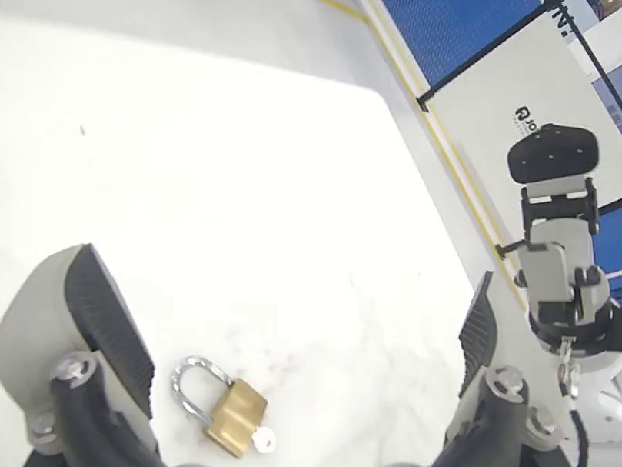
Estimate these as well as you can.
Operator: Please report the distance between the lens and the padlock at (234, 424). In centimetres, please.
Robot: 26.1 cm
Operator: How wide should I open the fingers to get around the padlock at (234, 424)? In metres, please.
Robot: 0.043 m
